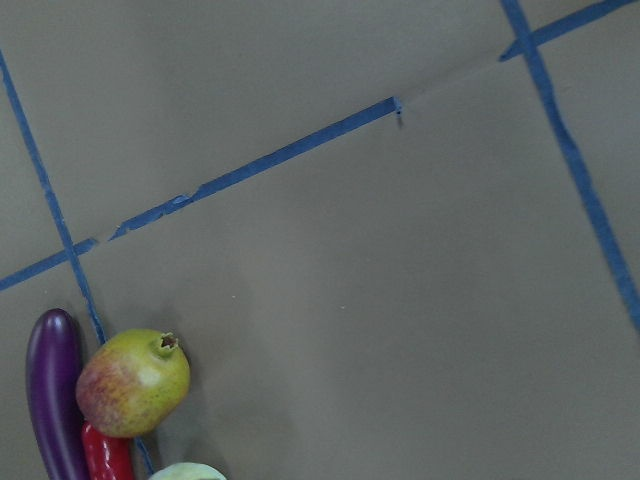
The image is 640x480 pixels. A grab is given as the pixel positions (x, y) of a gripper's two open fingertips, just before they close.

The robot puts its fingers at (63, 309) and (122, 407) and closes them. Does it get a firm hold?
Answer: No

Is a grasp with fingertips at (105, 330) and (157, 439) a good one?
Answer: Yes

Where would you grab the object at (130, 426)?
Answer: [[115, 320], [173, 434]]

